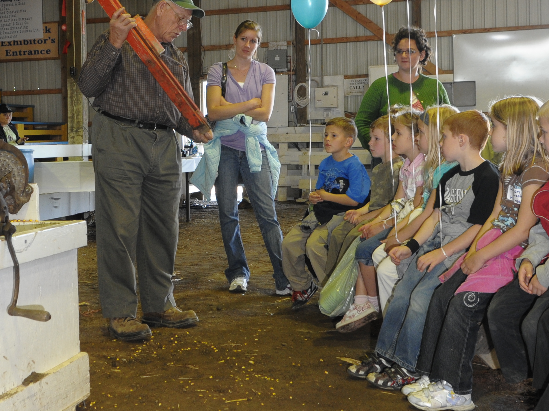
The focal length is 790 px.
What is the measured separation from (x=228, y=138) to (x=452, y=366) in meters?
2.08

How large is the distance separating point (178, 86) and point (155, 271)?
89cm

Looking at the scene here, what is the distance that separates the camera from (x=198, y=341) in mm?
3522

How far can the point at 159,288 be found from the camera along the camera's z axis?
375 centimetres

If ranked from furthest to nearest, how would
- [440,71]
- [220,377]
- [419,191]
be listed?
[440,71] > [419,191] > [220,377]

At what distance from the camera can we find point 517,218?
277cm

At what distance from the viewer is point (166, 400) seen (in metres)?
2.71

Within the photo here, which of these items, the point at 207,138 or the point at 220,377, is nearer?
the point at 220,377

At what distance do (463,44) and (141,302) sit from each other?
36.5 feet

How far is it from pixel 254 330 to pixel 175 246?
0.54 metres

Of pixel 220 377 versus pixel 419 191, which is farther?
pixel 419 191

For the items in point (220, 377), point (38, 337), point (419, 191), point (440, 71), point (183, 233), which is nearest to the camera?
point (38, 337)

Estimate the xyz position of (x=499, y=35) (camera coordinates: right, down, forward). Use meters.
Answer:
(3.65, -2.81, 13.71)

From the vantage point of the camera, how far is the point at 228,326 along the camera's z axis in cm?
384

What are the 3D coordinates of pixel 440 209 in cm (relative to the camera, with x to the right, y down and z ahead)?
(62, 1, 317)

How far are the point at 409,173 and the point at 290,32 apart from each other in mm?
10791

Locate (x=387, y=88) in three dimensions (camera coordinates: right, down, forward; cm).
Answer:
(59, -63, 438)

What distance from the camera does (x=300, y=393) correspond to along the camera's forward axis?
2846 mm

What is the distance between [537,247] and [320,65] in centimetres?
1180

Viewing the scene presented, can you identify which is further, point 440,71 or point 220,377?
point 440,71

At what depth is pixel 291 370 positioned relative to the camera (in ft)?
10.3

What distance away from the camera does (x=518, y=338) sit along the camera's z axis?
268 centimetres

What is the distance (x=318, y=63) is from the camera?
14.2 meters
